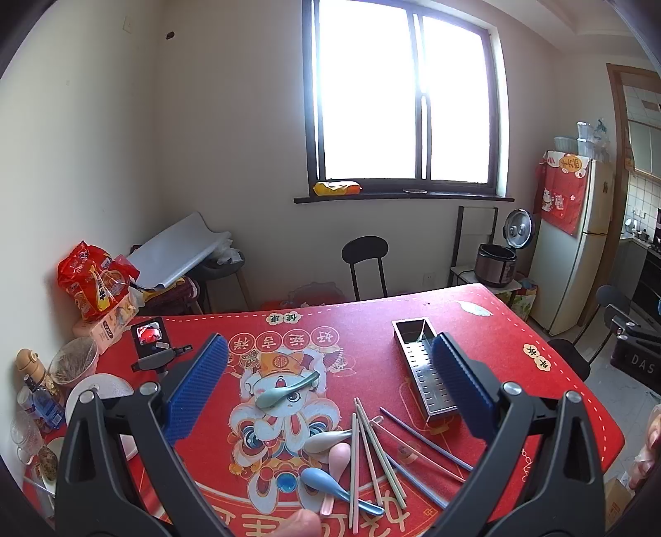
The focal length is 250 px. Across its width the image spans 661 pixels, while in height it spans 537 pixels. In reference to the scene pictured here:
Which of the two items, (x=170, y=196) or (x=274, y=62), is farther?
(x=170, y=196)

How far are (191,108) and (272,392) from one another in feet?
4.565

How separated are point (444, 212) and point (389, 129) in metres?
0.628

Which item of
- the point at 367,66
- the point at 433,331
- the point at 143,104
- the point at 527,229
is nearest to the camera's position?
the point at 433,331

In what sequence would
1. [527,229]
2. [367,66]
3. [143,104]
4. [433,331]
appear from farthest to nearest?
[527,229] > [367,66] > [143,104] > [433,331]

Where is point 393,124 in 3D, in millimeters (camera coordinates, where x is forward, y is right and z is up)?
(1355, 383, 858)

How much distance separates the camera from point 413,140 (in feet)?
4.624

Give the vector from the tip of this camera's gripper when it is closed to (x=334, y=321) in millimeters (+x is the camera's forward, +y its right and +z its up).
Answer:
(572, 12, -122)

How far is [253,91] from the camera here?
1.072m

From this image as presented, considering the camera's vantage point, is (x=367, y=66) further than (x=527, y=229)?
No

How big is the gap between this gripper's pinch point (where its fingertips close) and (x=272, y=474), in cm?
37.2

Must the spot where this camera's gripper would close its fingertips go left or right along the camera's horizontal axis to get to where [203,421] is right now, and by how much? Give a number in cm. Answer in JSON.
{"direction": "left", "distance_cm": 25.4}

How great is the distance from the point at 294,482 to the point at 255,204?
1269 millimetres

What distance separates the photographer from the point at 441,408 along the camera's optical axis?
0.415 m

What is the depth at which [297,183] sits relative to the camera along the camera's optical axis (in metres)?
1.307

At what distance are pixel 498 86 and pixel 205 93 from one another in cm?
198.3

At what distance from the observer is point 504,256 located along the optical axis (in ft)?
4.502

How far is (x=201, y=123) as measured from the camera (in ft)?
3.553

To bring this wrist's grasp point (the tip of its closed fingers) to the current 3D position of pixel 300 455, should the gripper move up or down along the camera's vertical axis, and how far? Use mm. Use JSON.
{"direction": "down", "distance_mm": 293}

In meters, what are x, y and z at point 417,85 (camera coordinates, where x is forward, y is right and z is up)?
(1.233, 0.545, 1.128)

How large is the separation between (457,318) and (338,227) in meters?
0.900

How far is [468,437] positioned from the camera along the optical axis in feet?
1.117

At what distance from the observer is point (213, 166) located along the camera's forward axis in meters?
1.193

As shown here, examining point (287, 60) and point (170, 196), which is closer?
point (287, 60)

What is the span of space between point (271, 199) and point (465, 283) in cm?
130.0

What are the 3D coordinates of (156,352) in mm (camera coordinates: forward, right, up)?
(428, -371, -185)

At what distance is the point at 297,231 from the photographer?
1400mm
